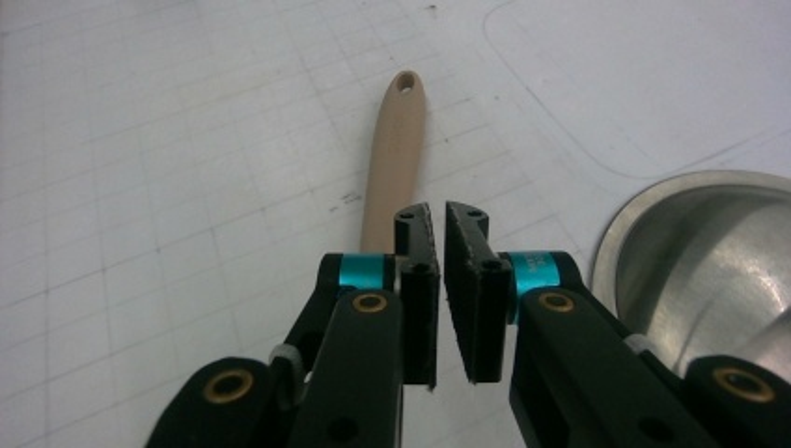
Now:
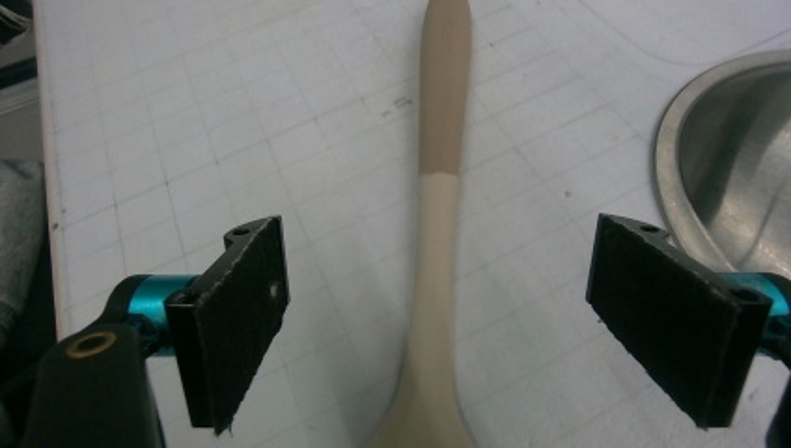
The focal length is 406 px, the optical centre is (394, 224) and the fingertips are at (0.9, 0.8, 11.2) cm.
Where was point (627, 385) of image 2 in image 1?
out of view
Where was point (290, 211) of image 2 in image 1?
[226, 312]
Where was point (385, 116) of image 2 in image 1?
[332, 212]
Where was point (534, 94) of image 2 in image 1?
[482, 198]
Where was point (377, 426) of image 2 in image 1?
out of view
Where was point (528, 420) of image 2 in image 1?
out of view
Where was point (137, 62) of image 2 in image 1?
[90, 130]
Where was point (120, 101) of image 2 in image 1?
[67, 173]
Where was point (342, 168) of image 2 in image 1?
[283, 267]
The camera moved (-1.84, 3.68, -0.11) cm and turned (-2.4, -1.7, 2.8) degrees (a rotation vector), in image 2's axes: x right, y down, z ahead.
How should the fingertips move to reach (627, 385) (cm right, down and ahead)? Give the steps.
Match in image 1: out of view, so can't triangulate
Estimated depth ≈ 12.4 cm
Right of the camera = (x - centre x) × depth / focal length = (627 - 394) × 12.4 / 406 = 7.1 cm
Down from the camera = (y - centre y) × depth / focal length = (385 - 224) × 12.4 / 406 = 4.9 cm
From the fingertips = (right, down, depth) - fingertips = (7.1, 4.9, 12.4) - (0.9, 0.8, 11.2) = (6.2, 4.1, 1.2) cm
Is that point where the fingertips would close? no
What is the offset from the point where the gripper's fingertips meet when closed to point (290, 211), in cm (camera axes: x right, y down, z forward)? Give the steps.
Match in image 1: (226, 312)
Lens distortion: small
Without the rotation = (226, 312) rotated by (2.4, 1.7, -2.8) degrees = (245, 301)
Shift in y = 301 - 211 = 90 px
Pixels from centre = 301 - 224 = 77 px
Depth = (focal length × move down - pixels from centre × move ahead) / shift = (406 × 3.68 - 77 × (-0.11)) / 90 = (1494.08 - (-8.47)) / 90 = 1502.55 / 90 = 16.7 cm
Right of the camera = (x - centre x) × depth / focal length = (290 - 394) × 16.7 / 406 = -4.3 cm
Down from the camera = (y - centre y) × depth / focal length = (211 - 224) × 16.7 / 406 = -0.5 cm
From the fingertips = (right, down, depth) - fingertips = (-4.3, -0.5, 16.7) - (0.9, 0.8, 11.2) = (-5.2, -1.3, 5.5) cm
Is that point where the fingertips would close? no
